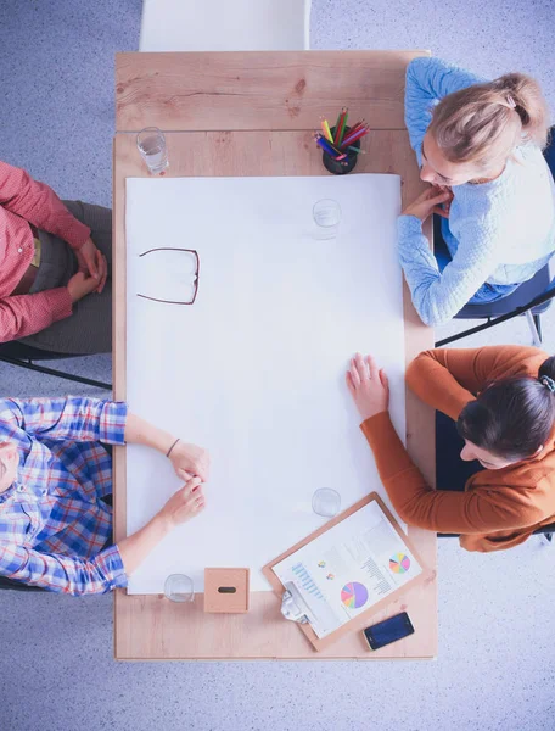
Input: Tell me how far into the scene the small wooden box @ (226, 590) sits, measured from the camera. Use m. Format: JSON
Output: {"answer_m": 2.27}
Input: Ignore everything else; how wide is the smartphone @ (388, 631)? Use m. Format: JSON
Output: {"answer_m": 0.06}
Input: Ignore everything else; how wide is the clipboard @ (375, 607)? Use m. Format: JSON
Output: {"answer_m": 0.25}
Input: Work out how long the clear glass of water @ (152, 149) is. Use m. Format: JSON
Output: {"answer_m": 0.12}
Input: how wide the small wooden box @ (226, 590) is? Use m. Format: JSON
Output: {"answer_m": 0.11}
Input: I'd like to know the width of the document with charts @ (349, 568). Use m. Format: JSON
Output: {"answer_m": 0.21}
Input: For a two-finger grasp, how wide is the clear glass of water @ (152, 149)? Use m. Format: JSON
Output: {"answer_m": 0.07}
Input: Along whichever side is longest, how long is the smartphone @ (388, 631)? Use m. Format: JSON
Output: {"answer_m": 0.12}
